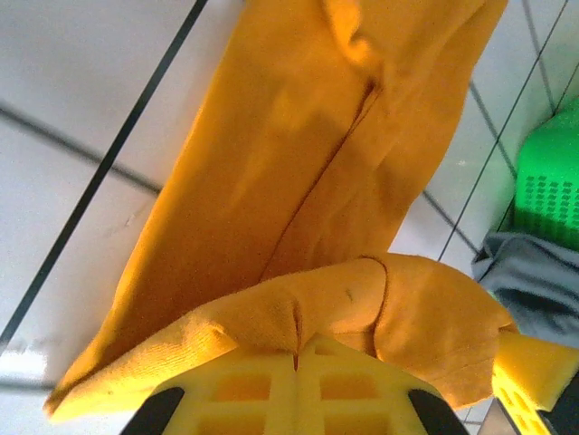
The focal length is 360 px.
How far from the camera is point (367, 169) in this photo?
0.739 ft

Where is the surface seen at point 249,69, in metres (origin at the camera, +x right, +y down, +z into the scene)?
(-0.018, -0.071, 0.170)

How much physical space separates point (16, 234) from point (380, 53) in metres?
0.199

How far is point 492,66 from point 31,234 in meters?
0.361

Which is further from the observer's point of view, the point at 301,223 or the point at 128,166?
the point at 301,223

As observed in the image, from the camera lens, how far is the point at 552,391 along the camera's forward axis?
0.154 meters

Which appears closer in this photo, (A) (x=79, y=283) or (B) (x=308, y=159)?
(A) (x=79, y=283)

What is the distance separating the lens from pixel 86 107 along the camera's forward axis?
0.139m

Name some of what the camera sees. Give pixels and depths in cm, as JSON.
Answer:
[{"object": "orange cloth", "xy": [298, 163], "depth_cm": 20.4}]

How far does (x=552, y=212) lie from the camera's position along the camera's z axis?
0.373 meters

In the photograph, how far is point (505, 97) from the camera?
0.343 meters

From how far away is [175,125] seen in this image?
0.529 ft

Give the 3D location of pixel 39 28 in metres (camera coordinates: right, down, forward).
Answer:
(-0.087, -0.067, 0.124)

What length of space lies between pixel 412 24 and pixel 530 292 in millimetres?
315

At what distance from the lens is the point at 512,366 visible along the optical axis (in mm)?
167

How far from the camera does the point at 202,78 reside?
16.3 cm

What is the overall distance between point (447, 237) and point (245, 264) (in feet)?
0.758

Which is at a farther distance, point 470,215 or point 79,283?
point 470,215
